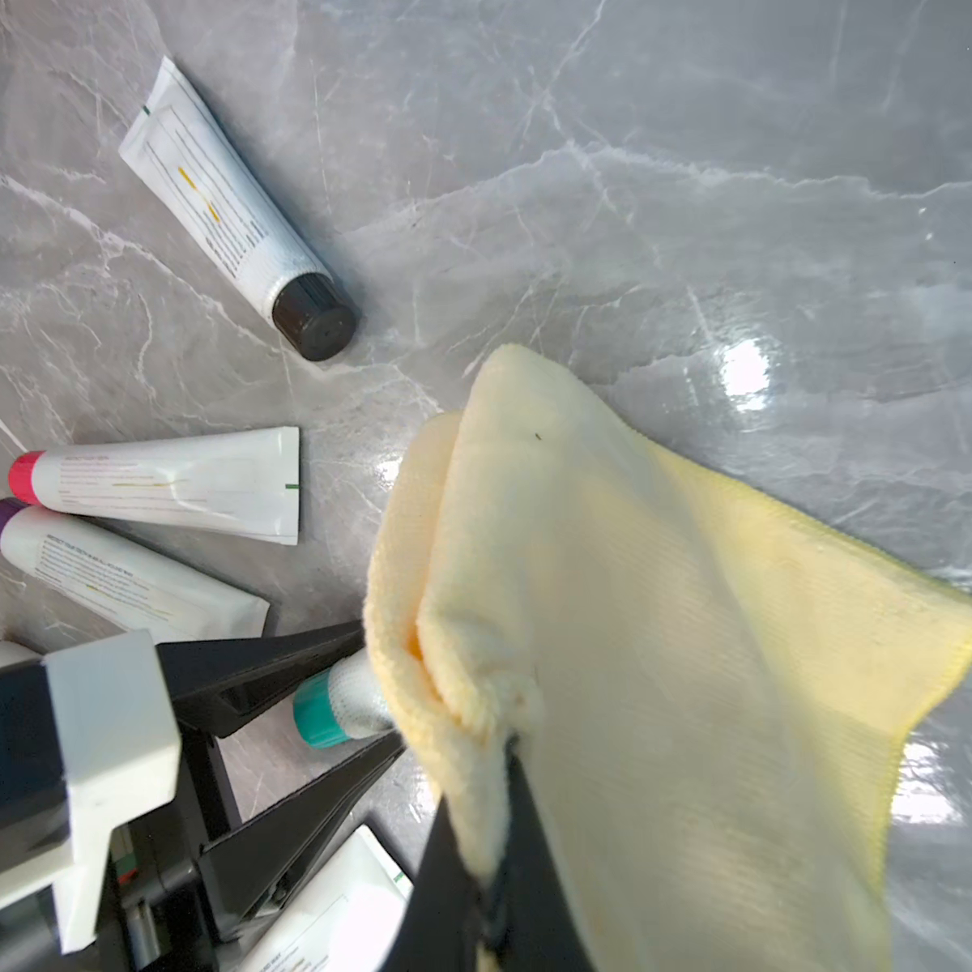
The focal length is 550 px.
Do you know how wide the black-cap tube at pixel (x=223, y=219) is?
37 mm
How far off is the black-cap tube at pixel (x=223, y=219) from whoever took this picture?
226 mm
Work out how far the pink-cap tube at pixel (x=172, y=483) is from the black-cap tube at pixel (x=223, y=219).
112 mm
